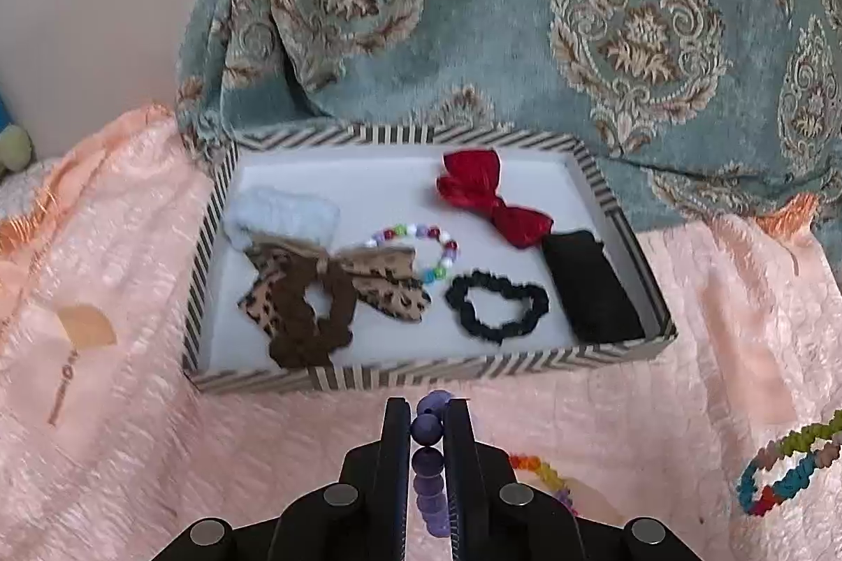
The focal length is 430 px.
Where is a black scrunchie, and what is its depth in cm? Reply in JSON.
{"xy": [531, 293], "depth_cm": 30.0}
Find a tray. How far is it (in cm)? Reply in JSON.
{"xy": [379, 174], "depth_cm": 37.1}
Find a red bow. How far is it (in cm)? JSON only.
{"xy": [469, 186], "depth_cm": 33.9}
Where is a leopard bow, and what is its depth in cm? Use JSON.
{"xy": [383, 278], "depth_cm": 28.8}
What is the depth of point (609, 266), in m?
0.30
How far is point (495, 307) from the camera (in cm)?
30.8
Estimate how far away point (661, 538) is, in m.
0.06
